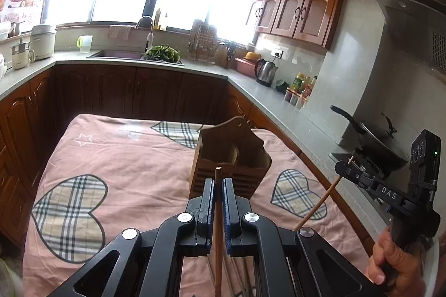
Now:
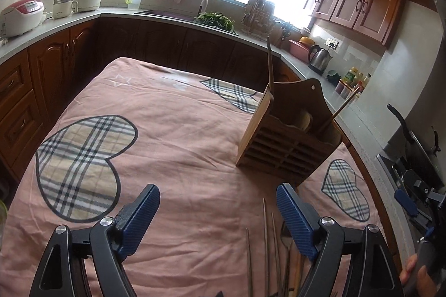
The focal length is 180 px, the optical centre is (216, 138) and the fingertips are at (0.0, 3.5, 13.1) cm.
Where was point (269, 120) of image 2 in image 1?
[202, 162]
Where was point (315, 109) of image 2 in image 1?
[245, 140]
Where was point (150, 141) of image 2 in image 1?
[118, 192]
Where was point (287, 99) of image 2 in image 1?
[218, 139]
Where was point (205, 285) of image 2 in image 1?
[181, 292]
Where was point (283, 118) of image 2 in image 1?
[216, 156]
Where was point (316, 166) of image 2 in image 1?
[256, 186]
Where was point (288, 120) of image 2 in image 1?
[222, 156]
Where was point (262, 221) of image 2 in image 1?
[216, 239]
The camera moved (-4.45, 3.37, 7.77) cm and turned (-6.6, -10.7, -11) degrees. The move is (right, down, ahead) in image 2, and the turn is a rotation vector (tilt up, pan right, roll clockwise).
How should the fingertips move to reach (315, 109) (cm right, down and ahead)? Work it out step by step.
Same point in image 1: (245, 140)
Lens distortion: too large to triangulate
Depth ~ 28.1 cm
Right of the camera ~ 17.6 cm
Down from the camera ~ -5.0 cm
Offset = (right, down, depth) - fingertips = (17.6, -5.0, 28.1) - (0.0, 3.5, 13.1) = (17.6, -8.5, 15.0) cm
If I closed now, would that point be between the fingertips? no
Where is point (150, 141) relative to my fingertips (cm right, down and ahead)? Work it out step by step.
Same point in image 1: (118, 192)
Lens distortion: too large to triangulate
Depth ~ 28.7 cm
Right of the camera ~ -11.1 cm
Down from the camera ~ 0.6 cm
Offset = (right, down, depth) - fingertips = (-11.1, 0.6, 28.7) - (0.0, 3.5, 13.1) = (-11.1, -2.9, 15.6) cm
If I closed now, would that point be between the fingertips? no
